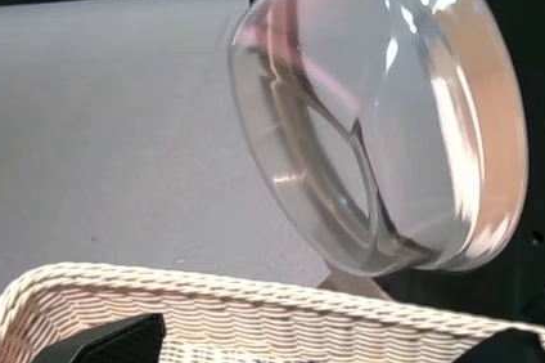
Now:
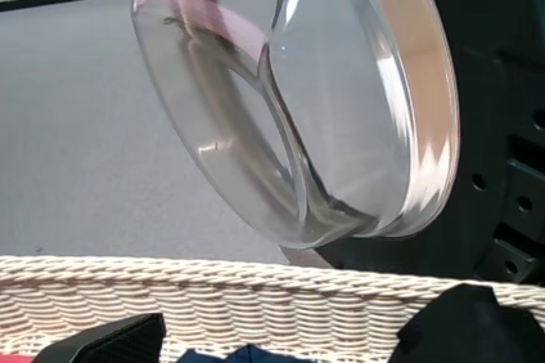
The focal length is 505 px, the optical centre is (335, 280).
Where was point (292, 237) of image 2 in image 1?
[354, 265]
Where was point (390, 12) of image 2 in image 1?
[474, 82]
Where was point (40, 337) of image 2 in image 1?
hidden
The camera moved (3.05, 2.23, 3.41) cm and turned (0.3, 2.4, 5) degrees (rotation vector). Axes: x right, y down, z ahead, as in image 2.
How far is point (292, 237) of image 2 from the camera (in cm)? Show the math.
In image 1: (354, 265)
Lens distortion: small
With the camera's turn undone = (354, 265) rotated by (-0.3, -2.4, -5) degrees = (332, 267)
Parallax in x = 332 - 292 = 40 px
Pixels from centre = 332 - 335 = -3 px
Depth = (focal length · move right - pixels from centre · move ahead) / parallax = (505 · 3.05 - (-3) · 3.41) / 40 = (1540.25 - (-10.23)) / 40 = 1550.48 / 40 = 38.8 cm
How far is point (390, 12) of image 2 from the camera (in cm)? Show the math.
In image 1: (474, 82)
Lens distortion: small
With the camera's turn undone = (474, 82) rotated by (-0.3, -2.4, -5) degrees = (434, 77)
Parallax in y = 77 - 12 = 65 px
Pixels from centre = 77 - 280 = -203 px
Depth = (focal length · move down - pixels from centre · move ahead) / parallax = (505 · 2.23 - (-203) · 3.41) / 65 = (1126.15 - (-692.23)) / 65 = 1818.38 / 65 = 28.0 cm
